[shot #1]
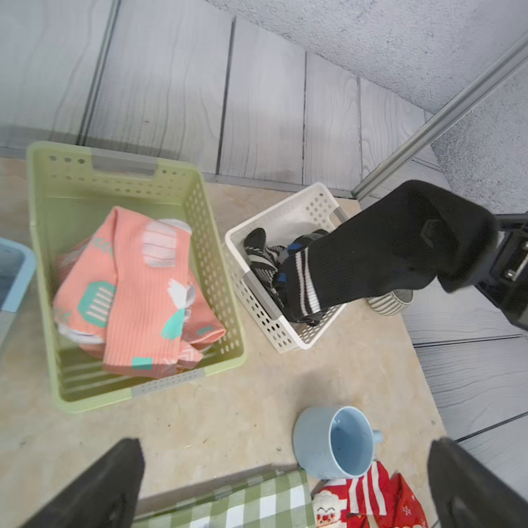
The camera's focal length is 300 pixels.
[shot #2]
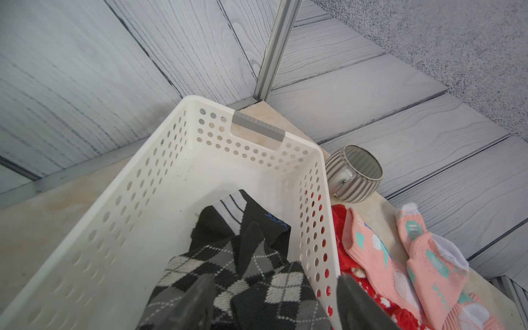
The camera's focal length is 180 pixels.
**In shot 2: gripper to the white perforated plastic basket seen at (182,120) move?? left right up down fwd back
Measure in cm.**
I can touch the white perforated plastic basket seen at (182,120) with my fingertips by moving 11.2 cm to the left, 4.0 cm up and 17.6 cm forward.

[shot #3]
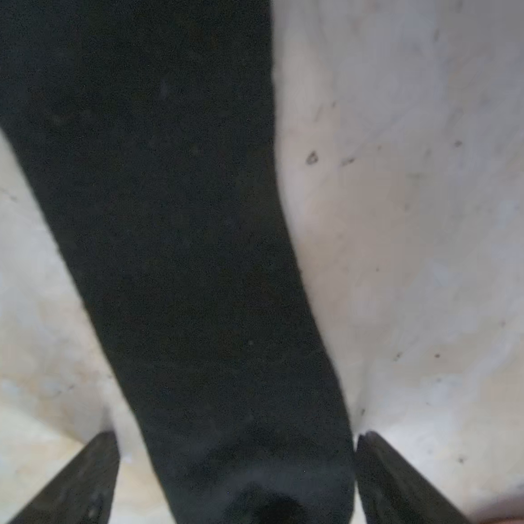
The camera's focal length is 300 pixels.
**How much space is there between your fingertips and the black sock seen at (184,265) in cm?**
The Euclidean distance from the gripper fingertips to the black sock seen at (184,265) is 5.9 cm.

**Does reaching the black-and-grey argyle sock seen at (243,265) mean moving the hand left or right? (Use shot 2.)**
To grasp the black-and-grey argyle sock seen at (243,265), the jaws have to slide left.

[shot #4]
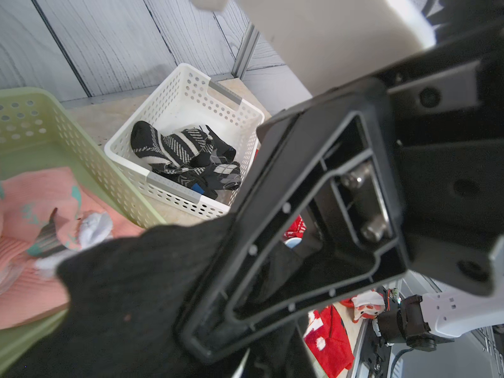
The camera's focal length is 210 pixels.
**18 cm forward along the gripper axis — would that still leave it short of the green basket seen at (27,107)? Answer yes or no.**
Yes

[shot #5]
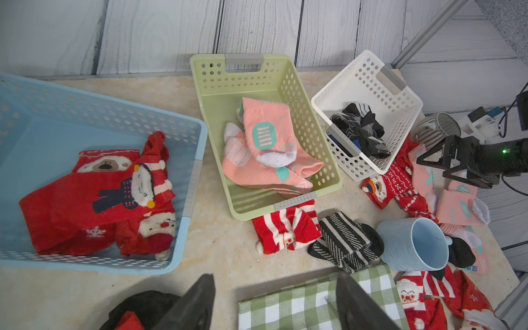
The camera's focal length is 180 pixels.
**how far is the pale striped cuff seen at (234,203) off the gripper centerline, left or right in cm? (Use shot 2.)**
The TCP must translate sideways to align with the pale striped cuff seen at (234,203), by 4.5 cm to the left.

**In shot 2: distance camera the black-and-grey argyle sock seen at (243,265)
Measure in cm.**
The distance from the camera to the black-and-grey argyle sock seen at (243,265) is 17.5 cm.

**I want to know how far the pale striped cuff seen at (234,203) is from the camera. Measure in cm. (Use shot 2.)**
The depth of the pale striped cuff seen at (234,203) is 23.0 cm.

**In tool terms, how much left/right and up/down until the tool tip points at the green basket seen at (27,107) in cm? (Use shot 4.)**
You point straight at the green basket seen at (27,107) after moving 32.8 cm to the left and 6.3 cm up.

